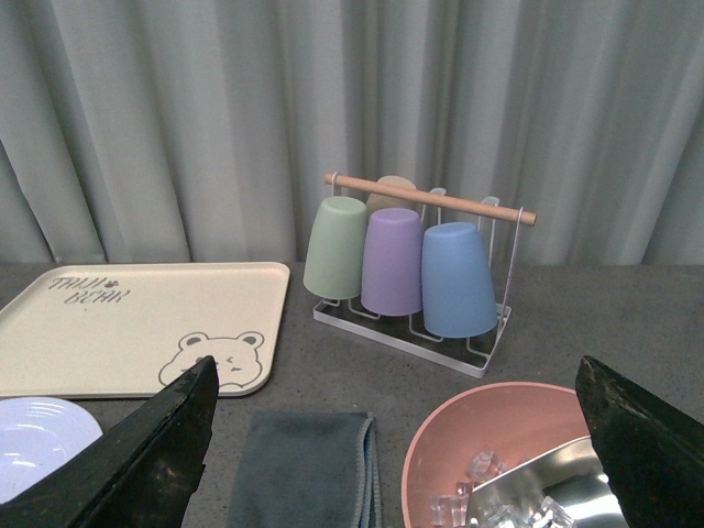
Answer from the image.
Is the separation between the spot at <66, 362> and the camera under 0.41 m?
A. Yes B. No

B. No

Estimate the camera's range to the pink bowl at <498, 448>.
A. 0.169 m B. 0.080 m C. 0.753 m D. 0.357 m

D. 0.357 m

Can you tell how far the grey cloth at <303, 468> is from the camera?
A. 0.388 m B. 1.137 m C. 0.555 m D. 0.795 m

A. 0.388 m

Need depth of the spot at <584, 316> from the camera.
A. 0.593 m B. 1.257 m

A. 0.593 m

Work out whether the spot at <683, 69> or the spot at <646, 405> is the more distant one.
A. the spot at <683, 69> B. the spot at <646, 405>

A. the spot at <683, 69>

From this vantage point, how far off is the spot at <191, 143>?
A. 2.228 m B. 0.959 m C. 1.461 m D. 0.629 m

D. 0.629 m

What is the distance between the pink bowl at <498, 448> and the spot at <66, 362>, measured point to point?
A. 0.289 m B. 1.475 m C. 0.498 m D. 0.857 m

C. 0.498 m

